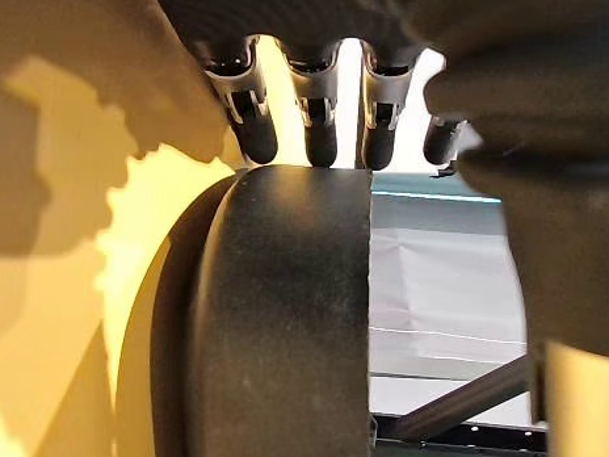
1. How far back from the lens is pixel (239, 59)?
10.8 centimeters
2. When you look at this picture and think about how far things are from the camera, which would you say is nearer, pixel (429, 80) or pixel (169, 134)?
pixel (429, 80)
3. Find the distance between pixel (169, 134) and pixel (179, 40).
2.4 centimeters
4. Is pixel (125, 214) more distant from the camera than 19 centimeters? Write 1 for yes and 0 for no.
0
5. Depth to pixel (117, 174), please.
8.0 centimeters
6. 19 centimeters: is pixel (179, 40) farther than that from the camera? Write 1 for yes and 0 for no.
0
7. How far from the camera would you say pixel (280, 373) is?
10.0 centimeters
